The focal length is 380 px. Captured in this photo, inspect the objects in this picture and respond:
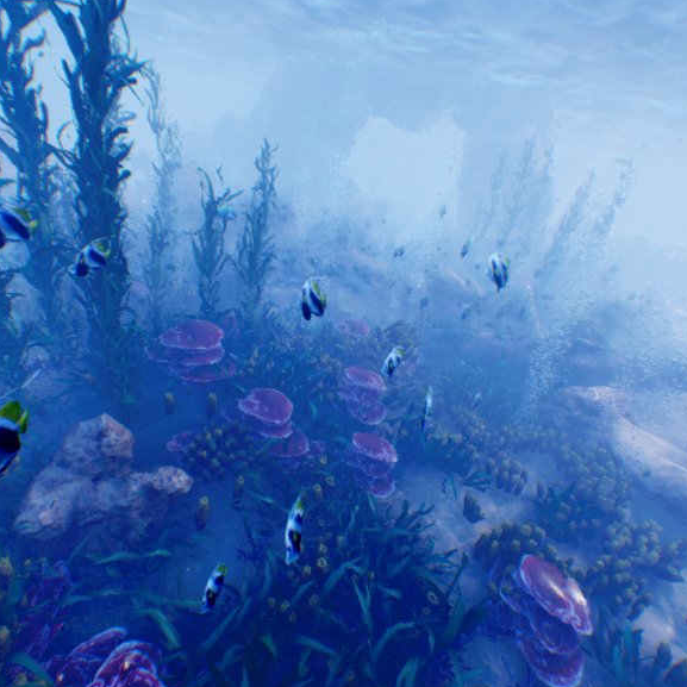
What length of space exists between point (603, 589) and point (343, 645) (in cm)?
468

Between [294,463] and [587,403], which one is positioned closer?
[294,463]

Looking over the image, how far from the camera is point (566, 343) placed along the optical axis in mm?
12826

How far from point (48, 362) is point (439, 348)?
443 inches

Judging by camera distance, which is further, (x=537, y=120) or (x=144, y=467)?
(x=537, y=120)

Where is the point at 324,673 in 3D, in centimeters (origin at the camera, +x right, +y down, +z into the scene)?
(-24, 414, 485)

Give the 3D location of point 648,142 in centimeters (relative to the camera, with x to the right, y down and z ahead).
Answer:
(3047, -2015, 3813)

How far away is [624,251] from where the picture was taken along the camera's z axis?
31568 millimetres

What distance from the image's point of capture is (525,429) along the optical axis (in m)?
10.4

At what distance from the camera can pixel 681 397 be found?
39.9ft

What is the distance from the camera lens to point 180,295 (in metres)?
13.6

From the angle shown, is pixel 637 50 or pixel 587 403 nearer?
pixel 587 403

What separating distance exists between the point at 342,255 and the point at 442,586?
50.0 feet

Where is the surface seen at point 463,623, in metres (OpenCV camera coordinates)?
(1.52, 3.53, 4.88)

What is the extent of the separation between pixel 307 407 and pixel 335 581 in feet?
11.7

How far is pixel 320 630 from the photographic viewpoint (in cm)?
491

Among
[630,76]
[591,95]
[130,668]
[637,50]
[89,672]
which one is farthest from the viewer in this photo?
[591,95]

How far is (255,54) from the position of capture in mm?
30604

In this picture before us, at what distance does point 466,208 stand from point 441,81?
942 cm

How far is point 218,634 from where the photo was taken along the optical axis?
4560 millimetres

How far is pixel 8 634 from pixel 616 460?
11.1m

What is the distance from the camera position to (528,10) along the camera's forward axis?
51.0 ft

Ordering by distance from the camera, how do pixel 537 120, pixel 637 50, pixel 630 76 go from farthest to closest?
pixel 537 120 > pixel 630 76 > pixel 637 50
